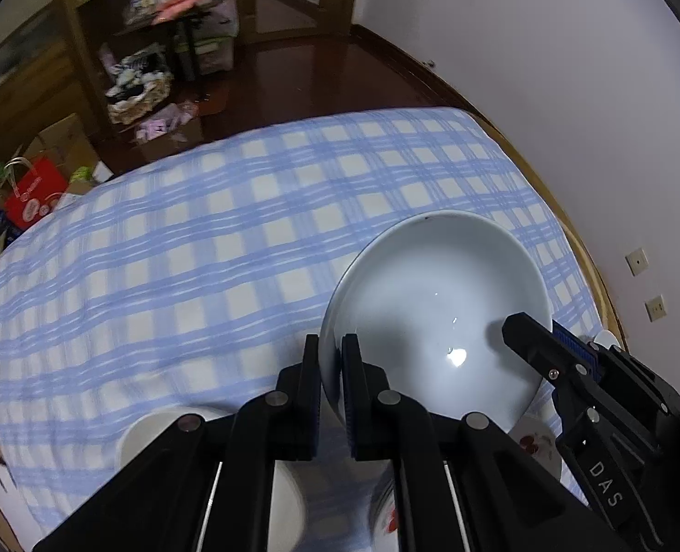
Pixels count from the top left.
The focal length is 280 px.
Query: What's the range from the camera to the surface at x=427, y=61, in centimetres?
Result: 113.3
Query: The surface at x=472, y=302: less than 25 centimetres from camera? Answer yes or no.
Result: Yes.
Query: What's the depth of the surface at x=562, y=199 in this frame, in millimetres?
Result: 852
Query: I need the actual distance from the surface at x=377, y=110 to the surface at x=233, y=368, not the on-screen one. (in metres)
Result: 0.379
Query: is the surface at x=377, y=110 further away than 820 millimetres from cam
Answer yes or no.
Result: No.
